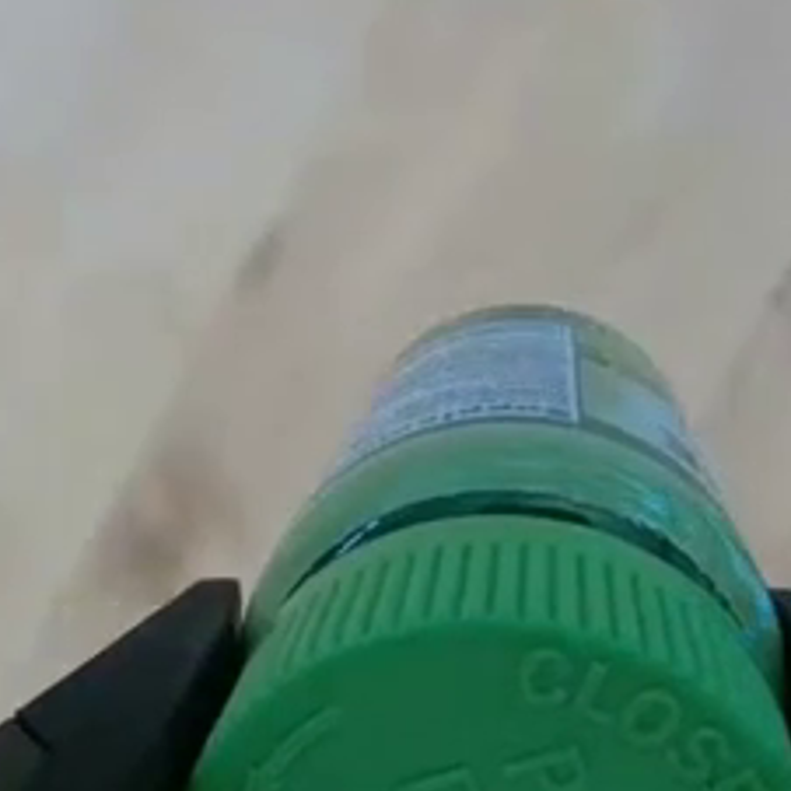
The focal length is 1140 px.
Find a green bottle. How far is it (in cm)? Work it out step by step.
Location: (502, 736)
Opposite edges: (232, 693), (778, 693)
Span in the image = 778 - 232 = 546 px
Actual span: about 3.6 cm
Depth = focal length * actual span / span in the image = 1140 * 3.6 / 546 = 7.5 cm
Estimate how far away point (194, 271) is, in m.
0.315
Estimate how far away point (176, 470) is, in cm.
32.3
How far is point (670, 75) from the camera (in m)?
0.331
